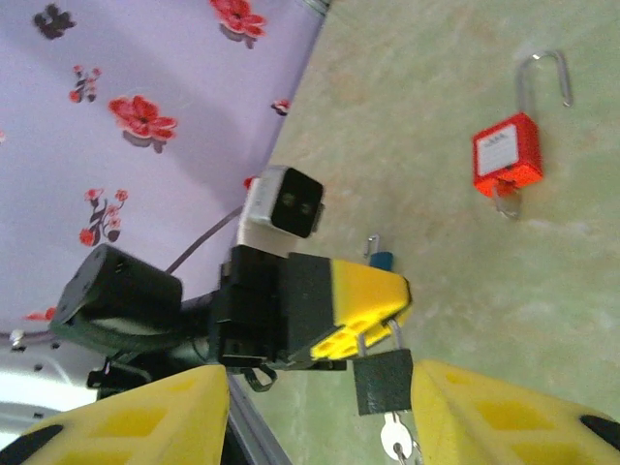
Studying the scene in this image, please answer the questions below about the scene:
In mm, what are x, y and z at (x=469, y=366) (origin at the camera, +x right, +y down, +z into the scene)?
(100, 85, 239)

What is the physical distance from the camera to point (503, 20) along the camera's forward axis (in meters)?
0.321

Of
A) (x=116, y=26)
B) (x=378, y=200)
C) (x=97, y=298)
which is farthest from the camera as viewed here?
(x=116, y=26)

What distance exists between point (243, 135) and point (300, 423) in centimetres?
57.5

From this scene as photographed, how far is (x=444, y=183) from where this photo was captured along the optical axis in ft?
1.029

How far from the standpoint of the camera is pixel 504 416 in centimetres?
6.7

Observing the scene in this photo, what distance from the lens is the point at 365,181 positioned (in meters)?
0.412

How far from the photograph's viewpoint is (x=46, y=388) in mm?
276

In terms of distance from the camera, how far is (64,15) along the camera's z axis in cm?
60.5

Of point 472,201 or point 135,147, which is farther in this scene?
point 135,147

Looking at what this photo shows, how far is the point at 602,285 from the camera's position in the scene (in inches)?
7.64

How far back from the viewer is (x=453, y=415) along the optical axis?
2.60 inches

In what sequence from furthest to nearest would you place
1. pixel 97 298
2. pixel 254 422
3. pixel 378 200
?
pixel 254 422 > pixel 378 200 > pixel 97 298

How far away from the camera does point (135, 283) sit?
23.9cm

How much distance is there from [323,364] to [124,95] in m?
0.629

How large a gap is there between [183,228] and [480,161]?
601 mm

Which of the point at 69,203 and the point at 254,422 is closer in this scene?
the point at 254,422

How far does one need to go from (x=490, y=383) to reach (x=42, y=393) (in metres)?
0.328

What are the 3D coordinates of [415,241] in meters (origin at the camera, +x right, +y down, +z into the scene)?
(0.086, 0.007, 0.318)

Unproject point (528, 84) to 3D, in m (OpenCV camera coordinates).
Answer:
(0.159, -0.110, 0.276)

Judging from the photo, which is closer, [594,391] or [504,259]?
[594,391]

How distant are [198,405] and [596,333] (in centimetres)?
20.5

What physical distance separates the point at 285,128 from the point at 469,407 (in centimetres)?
67.0
